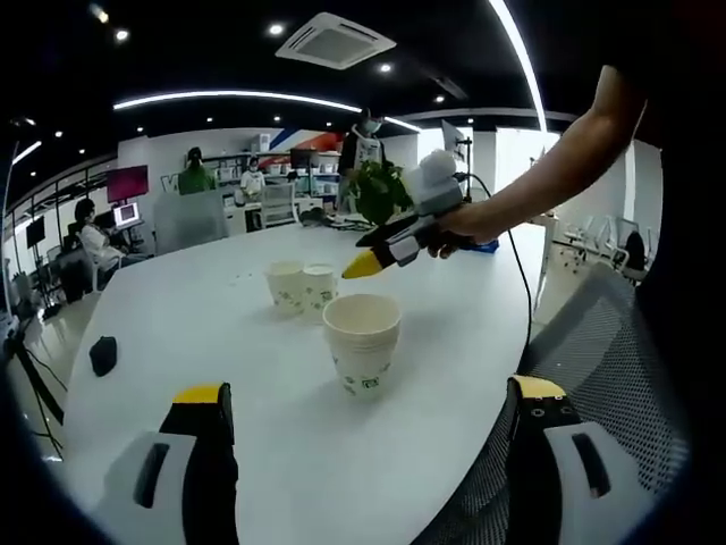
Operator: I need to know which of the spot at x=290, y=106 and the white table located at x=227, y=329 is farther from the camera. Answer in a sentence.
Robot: Of the spot at x=290, y=106 and the white table located at x=227, y=329, the more remote from the camera is the spot at x=290, y=106.
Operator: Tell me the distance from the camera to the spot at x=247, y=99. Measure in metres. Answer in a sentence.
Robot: The estimated depth of the spot at x=247, y=99 from the camera is 3.308 m.
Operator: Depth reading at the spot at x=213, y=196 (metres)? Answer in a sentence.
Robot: The camera sees the spot at x=213, y=196 at a depth of 1.128 m.
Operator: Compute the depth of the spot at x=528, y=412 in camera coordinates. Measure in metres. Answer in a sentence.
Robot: From the lens, the spot at x=528, y=412 is about 0.064 m away.
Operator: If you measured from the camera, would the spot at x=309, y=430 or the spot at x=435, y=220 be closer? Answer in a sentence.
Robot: Weighing the spot at x=309, y=430 against the spot at x=435, y=220 for camera distance, the nearer is the spot at x=309, y=430.
